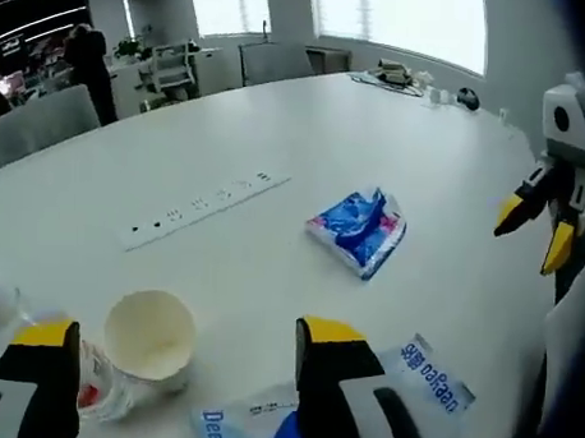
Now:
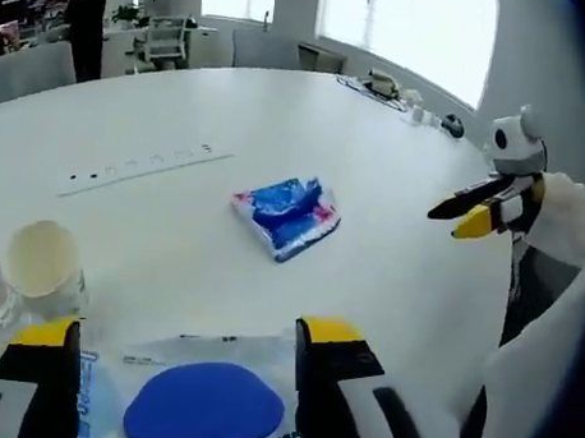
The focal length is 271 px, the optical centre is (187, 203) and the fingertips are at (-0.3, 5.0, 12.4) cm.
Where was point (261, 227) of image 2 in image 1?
[344, 250]
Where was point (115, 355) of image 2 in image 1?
[240, 409]
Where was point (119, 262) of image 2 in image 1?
[215, 313]
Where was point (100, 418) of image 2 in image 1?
out of view
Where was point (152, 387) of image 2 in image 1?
[285, 430]
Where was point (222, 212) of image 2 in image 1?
[298, 240]
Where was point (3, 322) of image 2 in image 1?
[122, 409]
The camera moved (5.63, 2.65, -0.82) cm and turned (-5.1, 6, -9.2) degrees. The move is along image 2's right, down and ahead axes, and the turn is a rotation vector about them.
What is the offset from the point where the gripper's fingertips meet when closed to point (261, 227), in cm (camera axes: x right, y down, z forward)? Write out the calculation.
In image 1: (344, 250)
Lens distortion: too large to triangulate
Depth by eye: about 29.7 cm
Right of the camera: about 8.3 cm
Down from the camera: about 2.7 cm
From the fingertips = (right, down, depth) - fingertips = (8.3, 2.7, 29.7) - (-0.3, 5.0, 12.4) = (8.6, -2.3, 17.3) cm
If I closed now, would that point be between the fingertips? no
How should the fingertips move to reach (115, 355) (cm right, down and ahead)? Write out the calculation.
In image 1: (240, 409)
Lens distortion: too large to triangulate
Depth by eye: about 18.8 cm
Right of the camera: about -5.8 cm
Down from the camera: about 12.2 cm
From the fingertips = (right, down, depth) - fingertips = (-5.8, 12.2, 18.8) - (-0.3, 5.0, 12.4) = (-5.5, 7.2, 6.4) cm
If I closed now, would that point be between the fingertips? no
